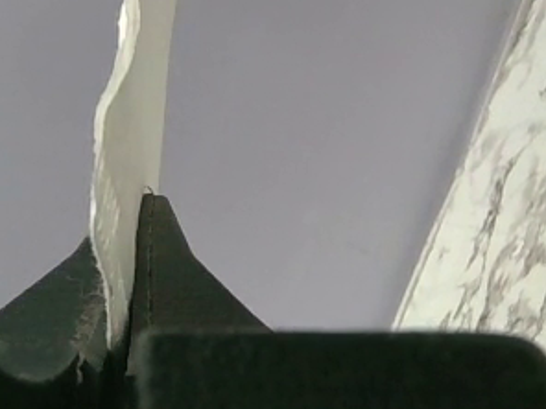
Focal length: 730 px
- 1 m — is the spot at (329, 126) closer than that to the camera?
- Yep.
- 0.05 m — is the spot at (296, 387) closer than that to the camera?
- Yep.
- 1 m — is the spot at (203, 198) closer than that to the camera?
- Yep.
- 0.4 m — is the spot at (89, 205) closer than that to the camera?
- Nope.
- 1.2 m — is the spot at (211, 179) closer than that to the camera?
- Yep.
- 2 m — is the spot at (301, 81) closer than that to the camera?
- Yep.
